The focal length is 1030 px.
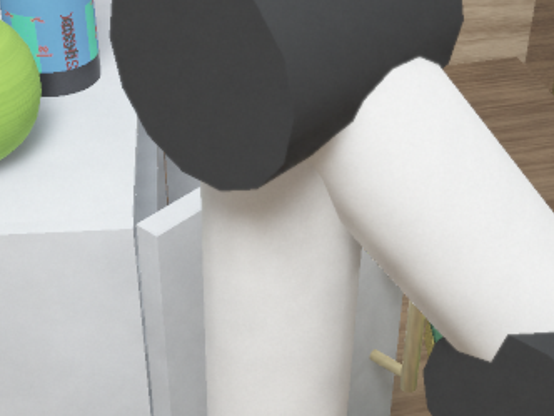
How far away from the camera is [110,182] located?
1.637ft

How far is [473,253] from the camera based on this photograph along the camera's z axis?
0.917 ft

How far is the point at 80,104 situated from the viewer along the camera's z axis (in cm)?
56.1

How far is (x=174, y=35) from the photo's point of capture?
0.251 m

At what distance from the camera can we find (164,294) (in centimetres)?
48.7

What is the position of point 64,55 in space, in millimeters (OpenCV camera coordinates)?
(-115, -82, 556)

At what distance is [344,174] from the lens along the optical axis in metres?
0.269

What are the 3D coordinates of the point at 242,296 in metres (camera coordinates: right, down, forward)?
(-0.010, 0.026, 0.298)

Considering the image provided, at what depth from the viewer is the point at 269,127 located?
0.242 metres

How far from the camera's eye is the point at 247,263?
11.44 inches

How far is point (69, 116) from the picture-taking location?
0.551 m
